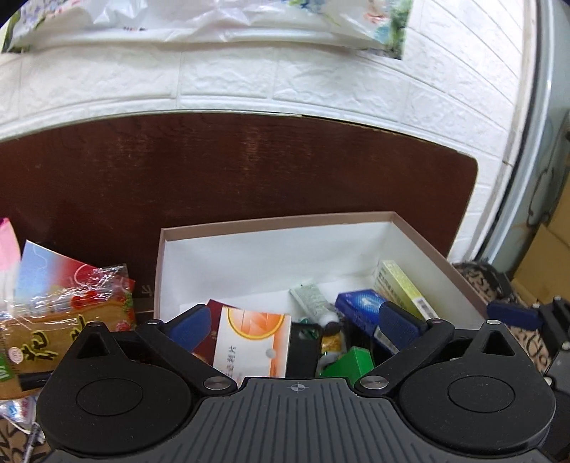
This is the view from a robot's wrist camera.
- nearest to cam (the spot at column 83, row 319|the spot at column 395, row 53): The spot at column 83, row 319.
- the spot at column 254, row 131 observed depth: 25.2cm.
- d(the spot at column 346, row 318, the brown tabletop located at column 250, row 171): 19.1cm.
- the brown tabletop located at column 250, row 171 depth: 27.3cm.
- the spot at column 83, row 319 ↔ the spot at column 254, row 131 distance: 25.8cm.
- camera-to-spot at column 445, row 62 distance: 30.9cm.
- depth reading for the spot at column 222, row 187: 27.0cm.
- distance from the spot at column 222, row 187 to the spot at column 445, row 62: 40.1cm.
